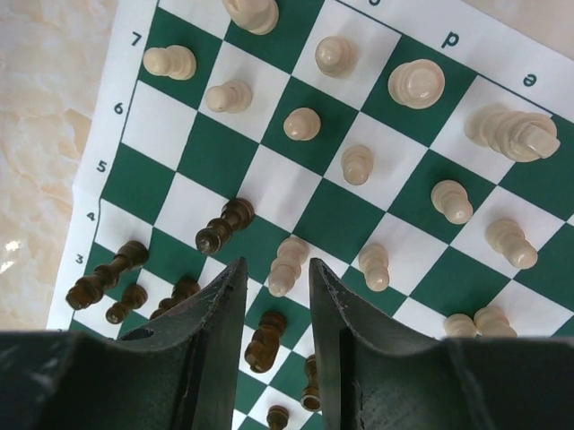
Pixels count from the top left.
What's the camera depth reading for the surface at (173, 203)?
=> About 20.6 cm from the camera.
Distance, the surface at (173, 203) to the surface at (326, 300)?
=> 13.6 cm
What distance separates the surface at (454, 65) from the surface at (96, 16)?
=> Around 17.7 cm, point to point.
The surface at (96, 16) closer than the surface at (326, 300)? Reply YES or NO.
=> NO
